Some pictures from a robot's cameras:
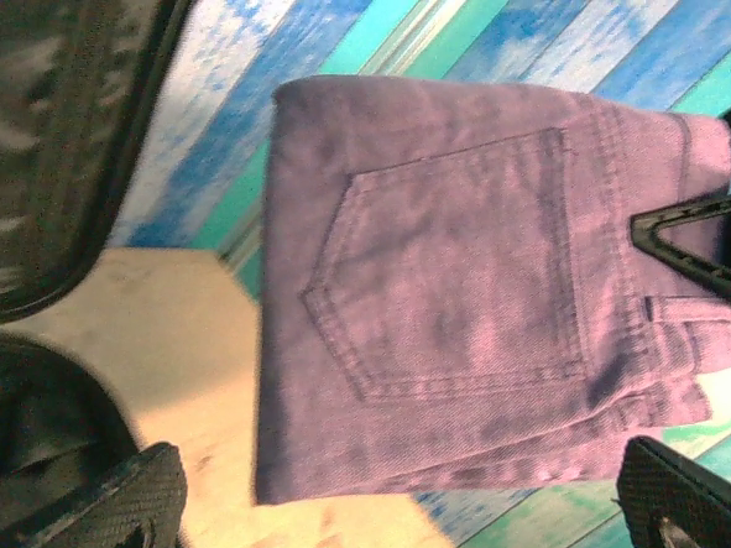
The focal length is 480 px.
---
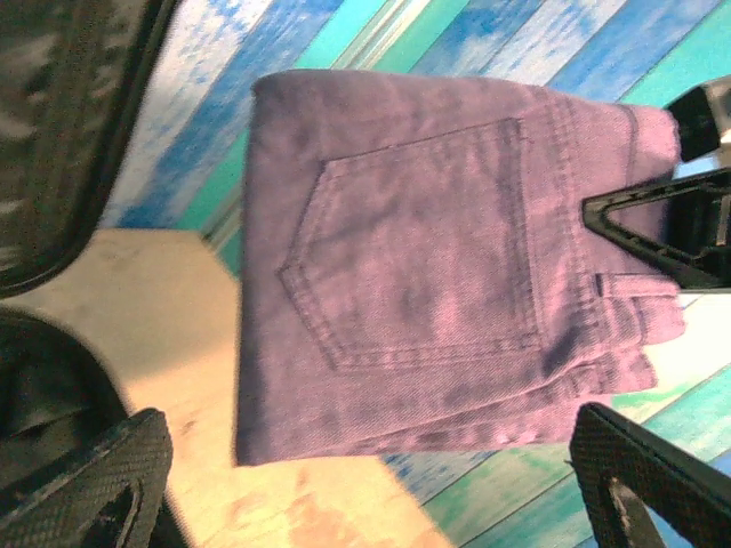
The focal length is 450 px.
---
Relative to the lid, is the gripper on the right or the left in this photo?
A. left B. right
B
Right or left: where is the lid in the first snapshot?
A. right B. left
B
